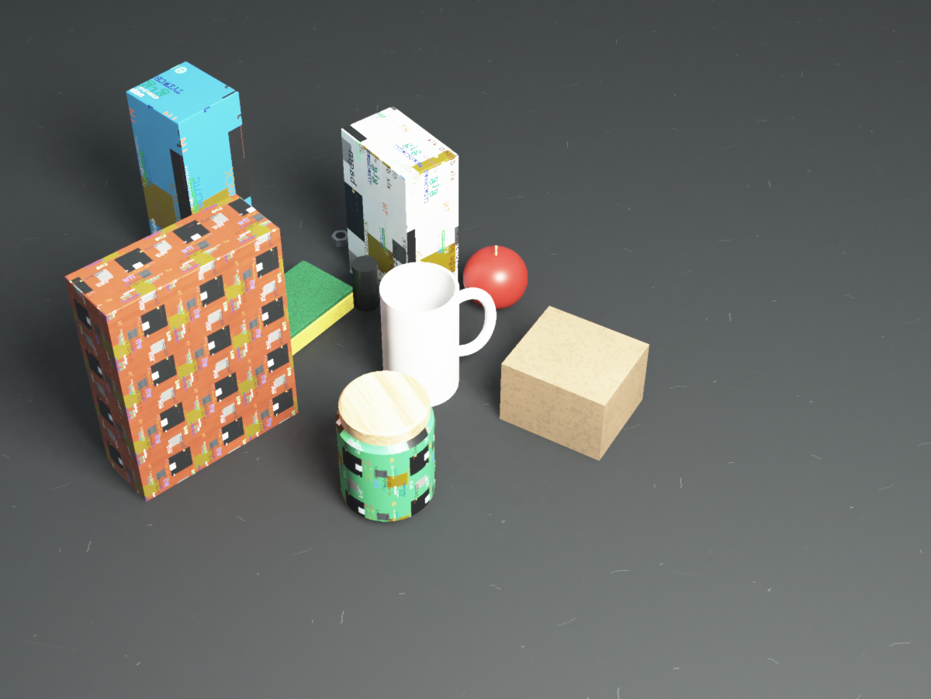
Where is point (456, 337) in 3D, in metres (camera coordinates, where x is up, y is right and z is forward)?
(0.011, -0.008, 1.297)

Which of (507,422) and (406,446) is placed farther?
(507,422)

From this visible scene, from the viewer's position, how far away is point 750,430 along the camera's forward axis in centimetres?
130.6

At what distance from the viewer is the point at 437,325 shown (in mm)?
1262

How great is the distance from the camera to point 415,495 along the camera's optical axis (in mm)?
1211

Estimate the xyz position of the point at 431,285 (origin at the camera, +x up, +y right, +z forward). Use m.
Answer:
(0.057, -0.030, 1.309)

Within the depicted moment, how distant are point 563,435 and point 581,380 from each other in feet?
0.191

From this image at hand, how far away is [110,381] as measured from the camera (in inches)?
45.78

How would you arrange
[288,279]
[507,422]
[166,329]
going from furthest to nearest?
[288,279]
[507,422]
[166,329]

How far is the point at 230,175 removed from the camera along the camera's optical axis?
1382mm

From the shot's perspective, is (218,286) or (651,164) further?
(651,164)

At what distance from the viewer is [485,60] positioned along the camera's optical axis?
1740 millimetres

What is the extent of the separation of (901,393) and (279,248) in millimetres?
579

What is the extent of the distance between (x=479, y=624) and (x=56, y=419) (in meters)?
0.434

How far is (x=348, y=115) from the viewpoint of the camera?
1657mm

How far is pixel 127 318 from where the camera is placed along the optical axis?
1.113m

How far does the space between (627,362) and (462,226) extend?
0.315 metres

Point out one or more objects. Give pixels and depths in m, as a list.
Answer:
- cylinder (365, 283): 1.393 m
- nut (340, 238): 1.484 m
